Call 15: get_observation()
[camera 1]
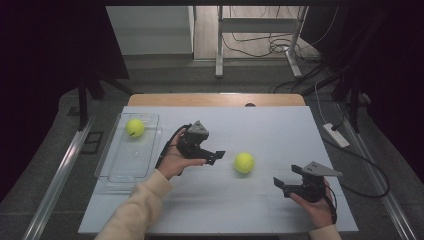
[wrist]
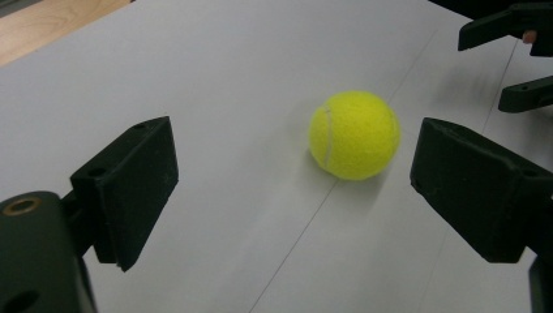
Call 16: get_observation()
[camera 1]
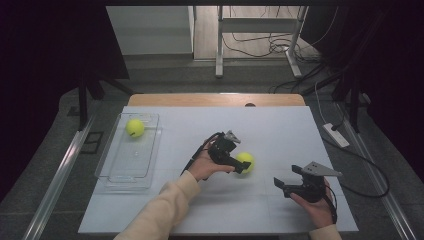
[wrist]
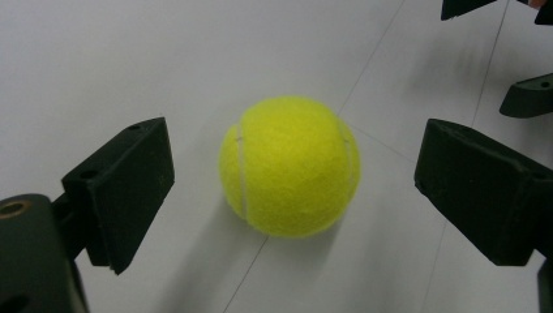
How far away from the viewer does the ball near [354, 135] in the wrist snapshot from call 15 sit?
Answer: 19 cm
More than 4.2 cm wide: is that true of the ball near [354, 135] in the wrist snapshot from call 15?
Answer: yes
